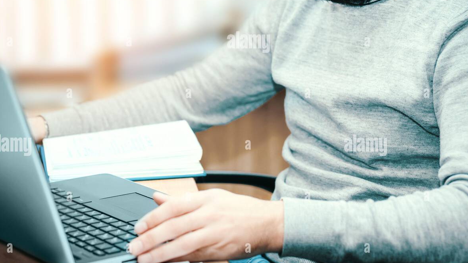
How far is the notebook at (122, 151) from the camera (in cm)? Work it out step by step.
Endpoints: (42, 158), (201, 148)
Physical size ~ 28.0 cm
Size in the image = sqrt((201 - 42)**2 + (158 - 148)**2) = 159 px
Focal length ~ 530 px
Distance from the camera = focal length * physical size / size in the image = 530 * 28.0 / 159 = 93.3 cm
